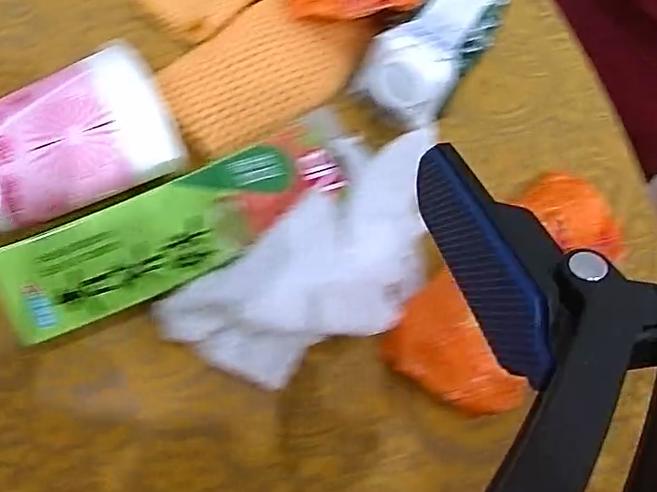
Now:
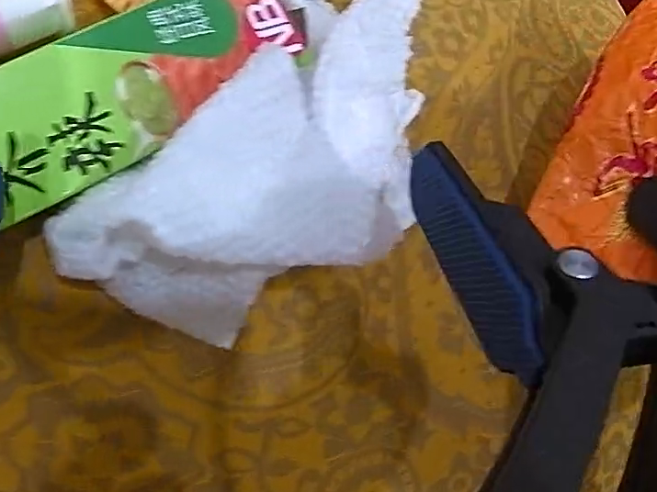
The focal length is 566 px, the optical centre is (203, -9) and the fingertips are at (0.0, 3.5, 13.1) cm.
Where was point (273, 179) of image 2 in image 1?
[318, 272]
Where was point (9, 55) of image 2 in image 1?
[137, 190]
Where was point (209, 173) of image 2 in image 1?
[272, 269]
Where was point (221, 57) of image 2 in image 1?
[283, 194]
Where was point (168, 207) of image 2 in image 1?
[245, 294]
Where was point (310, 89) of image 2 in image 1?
[345, 216]
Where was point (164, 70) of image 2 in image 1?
[243, 202]
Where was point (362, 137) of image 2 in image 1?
[381, 249]
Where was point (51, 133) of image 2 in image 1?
[165, 244]
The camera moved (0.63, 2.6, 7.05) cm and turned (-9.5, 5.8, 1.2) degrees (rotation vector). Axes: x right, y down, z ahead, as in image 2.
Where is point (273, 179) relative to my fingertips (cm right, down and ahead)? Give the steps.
Match in image 1: (318, 272)
Lens distortion: too large to triangulate
Depth by eye ~ 13.1 cm
Right of the camera ~ 1.7 cm
Down from the camera ~ 4.6 cm
From the fingertips = (right, down, depth) - fingertips = (1.7, 4.6, 13.1) - (0.0, 3.5, 13.1) = (1.7, 1.1, 0.0) cm
If I closed now, would that point be between the fingertips? maybe
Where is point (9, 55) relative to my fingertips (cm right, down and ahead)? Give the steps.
Match in image 1: (137, 190)
Lens distortion: small
Corrected for the turn = (137, 190) rotated by (9.5, -5.8, -1.2) degrees = (85, 94)
Parallax in x = 85 - 9 = 76 px
Pixels from centre = 85 - 203 = -118 px
Depth = (focal length * move right - pixels from centre * move ahead) / parallax = (566 * 0.63 - (-118) * 7.05) / 76 = (356.58 - (-831.9)) / 76 = 1188.48 / 76 = 15.6 cm
Right of the camera ~ -5.6 cm
Down from the camera ~ 1.9 cm
From the fingertips = (right, down, depth) - fingertips = (-5.6, 1.9, 15.6) - (0.0, 3.5, 13.1) = (-5.6, -1.6, 2.5) cm
If I closed now, would that point be between the fingertips? no
